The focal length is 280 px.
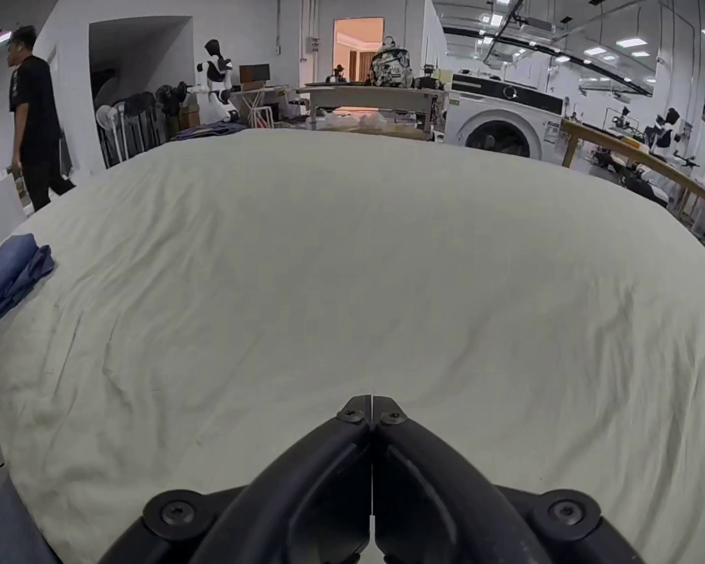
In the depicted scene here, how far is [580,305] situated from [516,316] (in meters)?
0.095

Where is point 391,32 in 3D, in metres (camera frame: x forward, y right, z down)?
(4.292, 0.730, -5.215)

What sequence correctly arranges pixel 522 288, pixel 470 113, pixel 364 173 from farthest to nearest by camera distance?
pixel 470 113
pixel 364 173
pixel 522 288

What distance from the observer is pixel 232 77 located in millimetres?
4140

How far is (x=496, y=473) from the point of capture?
13.5cm

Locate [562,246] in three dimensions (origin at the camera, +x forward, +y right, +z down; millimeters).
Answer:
(330, 304, -50)

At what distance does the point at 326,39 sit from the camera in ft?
15.432

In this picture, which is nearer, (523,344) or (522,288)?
(523,344)

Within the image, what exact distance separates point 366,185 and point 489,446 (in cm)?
43.0

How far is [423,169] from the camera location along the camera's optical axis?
56.2 centimetres

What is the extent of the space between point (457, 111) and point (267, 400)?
4.770 feet

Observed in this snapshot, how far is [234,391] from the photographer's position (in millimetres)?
184

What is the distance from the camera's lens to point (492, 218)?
38.9 centimetres

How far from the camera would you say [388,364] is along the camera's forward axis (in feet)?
0.672

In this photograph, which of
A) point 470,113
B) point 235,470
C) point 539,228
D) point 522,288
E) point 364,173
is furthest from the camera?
point 470,113

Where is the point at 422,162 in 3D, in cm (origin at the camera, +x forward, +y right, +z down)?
(61.0, 16.2, -28.3)

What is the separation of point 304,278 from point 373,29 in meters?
6.880

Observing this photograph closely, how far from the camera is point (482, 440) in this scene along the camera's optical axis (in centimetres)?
15.4

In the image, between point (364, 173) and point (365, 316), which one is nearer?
point (365, 316)

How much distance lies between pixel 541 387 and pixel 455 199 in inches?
13.51

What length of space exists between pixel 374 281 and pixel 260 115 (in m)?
4.637

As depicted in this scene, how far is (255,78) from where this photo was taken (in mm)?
4180

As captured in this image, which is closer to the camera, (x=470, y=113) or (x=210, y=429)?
(x=210, y=429)
